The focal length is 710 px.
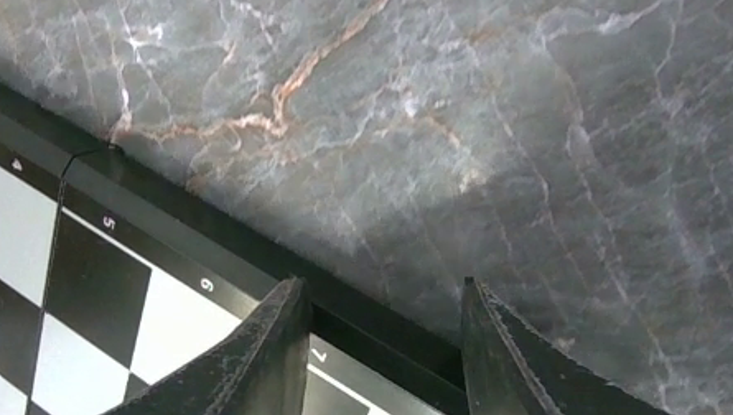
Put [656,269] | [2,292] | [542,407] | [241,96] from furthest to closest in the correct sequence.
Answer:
[2,292]
[241,96]
[656,269]
[542,407]

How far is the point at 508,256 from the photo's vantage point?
14.6 centimetres

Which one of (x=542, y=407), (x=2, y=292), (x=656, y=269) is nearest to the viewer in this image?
(x=542, y=407)

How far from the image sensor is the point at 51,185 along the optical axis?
0.596 ft

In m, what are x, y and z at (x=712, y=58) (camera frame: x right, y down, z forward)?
(0.060, -0.026, 0.120)

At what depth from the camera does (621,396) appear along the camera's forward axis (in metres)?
0.09

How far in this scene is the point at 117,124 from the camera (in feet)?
0.62

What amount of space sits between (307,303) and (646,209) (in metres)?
0.07

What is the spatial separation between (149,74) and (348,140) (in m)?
0.06

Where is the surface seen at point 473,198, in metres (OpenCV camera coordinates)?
(0.022, -0.002, 0.147)

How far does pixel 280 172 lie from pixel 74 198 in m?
0.05

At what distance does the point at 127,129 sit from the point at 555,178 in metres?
0.11

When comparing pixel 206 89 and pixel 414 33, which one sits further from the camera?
pixel 206 89

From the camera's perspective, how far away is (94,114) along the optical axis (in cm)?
19.2

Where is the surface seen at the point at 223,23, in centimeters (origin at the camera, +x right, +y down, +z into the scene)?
(-3.3, -4.3, 16.6)

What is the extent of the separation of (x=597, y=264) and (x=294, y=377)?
0.205 ft

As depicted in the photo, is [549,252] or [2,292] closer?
[549,252]

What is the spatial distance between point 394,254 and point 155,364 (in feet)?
0.23

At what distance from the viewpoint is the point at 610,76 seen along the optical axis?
12.8 centimetres

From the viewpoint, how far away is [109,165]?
182mm

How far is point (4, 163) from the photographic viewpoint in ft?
0.62

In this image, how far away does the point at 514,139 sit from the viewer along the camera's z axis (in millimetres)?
140

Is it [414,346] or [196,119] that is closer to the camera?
[414,346]
